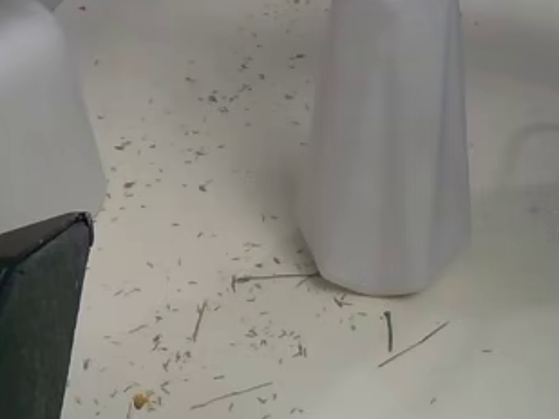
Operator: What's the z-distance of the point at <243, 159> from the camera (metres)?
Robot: About 0.38 m from the camera.
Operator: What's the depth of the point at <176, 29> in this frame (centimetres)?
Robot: 49 cm or so.
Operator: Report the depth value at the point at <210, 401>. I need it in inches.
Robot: The point at <210, 401> sits about 11 in away.
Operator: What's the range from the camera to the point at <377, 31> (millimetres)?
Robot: It's roughly 236 mm from the lens.
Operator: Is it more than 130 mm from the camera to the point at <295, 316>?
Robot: Yep.
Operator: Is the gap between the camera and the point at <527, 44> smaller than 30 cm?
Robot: Nope.
